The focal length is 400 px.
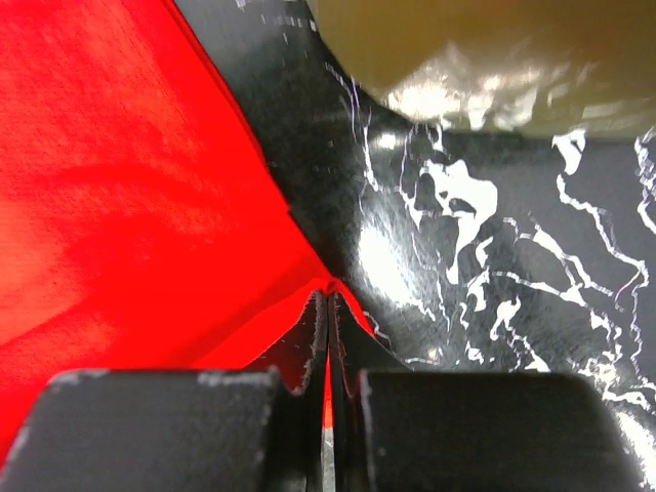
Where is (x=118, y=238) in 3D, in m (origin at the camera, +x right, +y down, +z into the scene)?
(-0.097, -0.005, 0.181)

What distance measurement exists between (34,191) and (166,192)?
0.058 m

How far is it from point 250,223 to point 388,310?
0.254 ft

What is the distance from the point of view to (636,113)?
0.567 feet

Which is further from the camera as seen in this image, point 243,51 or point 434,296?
point 434,296

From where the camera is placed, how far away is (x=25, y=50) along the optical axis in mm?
164

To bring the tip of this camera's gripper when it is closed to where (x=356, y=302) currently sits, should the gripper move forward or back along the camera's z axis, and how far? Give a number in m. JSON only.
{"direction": "forward", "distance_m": 0.044}

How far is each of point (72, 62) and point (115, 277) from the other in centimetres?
9.3

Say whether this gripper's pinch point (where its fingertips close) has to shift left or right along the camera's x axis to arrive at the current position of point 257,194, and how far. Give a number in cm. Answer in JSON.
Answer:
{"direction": "left", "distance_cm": 3.1}

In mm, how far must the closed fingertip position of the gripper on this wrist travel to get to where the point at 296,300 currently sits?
46

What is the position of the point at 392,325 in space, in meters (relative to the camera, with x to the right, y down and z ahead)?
(0.029, 0.037, 0.197)

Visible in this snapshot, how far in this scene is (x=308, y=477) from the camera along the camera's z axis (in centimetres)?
6.9

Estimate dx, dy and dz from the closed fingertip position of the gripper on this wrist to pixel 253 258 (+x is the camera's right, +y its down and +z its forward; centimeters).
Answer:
(-3.4, -1.5, 3.6)

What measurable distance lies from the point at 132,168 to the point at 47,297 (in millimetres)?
74

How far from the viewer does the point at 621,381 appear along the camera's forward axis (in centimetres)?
20.9

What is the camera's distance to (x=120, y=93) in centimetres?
16.9

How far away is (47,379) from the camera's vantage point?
193 millimetres

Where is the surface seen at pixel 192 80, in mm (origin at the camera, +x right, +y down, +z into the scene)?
(-59, -72, 169)

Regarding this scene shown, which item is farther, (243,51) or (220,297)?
(220,297)

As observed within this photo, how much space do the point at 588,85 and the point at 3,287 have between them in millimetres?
275

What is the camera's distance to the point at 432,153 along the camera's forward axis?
18.0 cm

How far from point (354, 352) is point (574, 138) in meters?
0.158

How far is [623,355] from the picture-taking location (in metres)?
0.206

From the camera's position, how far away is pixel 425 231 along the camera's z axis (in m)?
0.188

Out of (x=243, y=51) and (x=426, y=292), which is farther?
(x=426, y=292)
